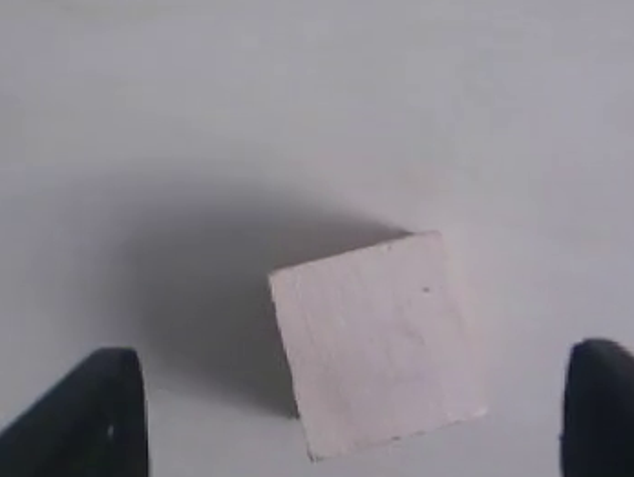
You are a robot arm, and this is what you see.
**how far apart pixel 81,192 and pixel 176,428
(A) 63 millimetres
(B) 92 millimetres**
A

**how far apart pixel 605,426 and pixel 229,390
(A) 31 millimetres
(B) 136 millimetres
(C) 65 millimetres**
B

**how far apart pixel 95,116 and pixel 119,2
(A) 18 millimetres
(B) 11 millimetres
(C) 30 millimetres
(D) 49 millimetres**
C

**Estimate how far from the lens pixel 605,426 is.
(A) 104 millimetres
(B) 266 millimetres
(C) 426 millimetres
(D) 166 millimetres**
A

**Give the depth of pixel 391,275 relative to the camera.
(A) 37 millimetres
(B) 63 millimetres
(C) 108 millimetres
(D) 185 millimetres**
D

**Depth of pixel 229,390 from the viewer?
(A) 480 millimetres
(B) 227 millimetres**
B

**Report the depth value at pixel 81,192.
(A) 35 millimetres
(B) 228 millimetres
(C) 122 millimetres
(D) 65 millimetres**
B

